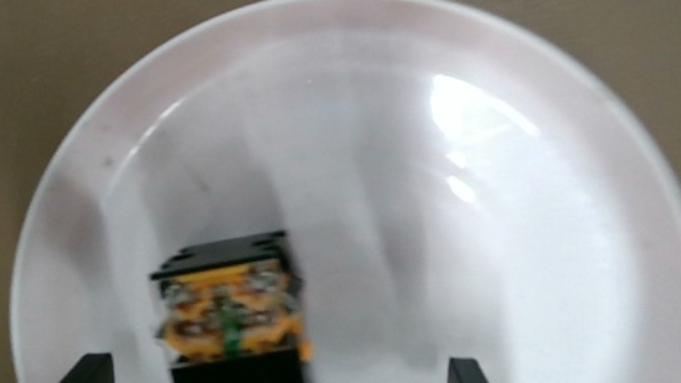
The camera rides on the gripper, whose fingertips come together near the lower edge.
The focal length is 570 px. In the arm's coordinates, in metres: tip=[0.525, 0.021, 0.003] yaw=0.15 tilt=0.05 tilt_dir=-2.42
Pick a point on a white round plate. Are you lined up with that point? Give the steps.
White round plate: at (477, 206)
Spot straight below the gripper: (286, 371)
Offset right in the image: about 0.054 m
Offset up in the image: about 0.048 m
Image right, in the arm's axes = (cos(yaw), sin(yaw)) = (cos(0.15), sin(0.15)) = (0.989, 0.149)
Image up, in the arm's axes = (-sin(yaw), cos(yaw)) = (-0.149, 0.989)
Move = offset right * image right + offset up * image up = 0.054 * (0.989, 0.149) + 0.048 * (-0.149, 0.989) = (0.046, 0.056) m
New position = tip + move = (0.525, 0.021) + (0.046, 0.056) = (0.571, 0.077) m
Length of the move = sqrt(0.046^2 + 0.056^2) = 0.072 m
Lined up (within 0.02 m)? 0.072 >= 0.02, so no
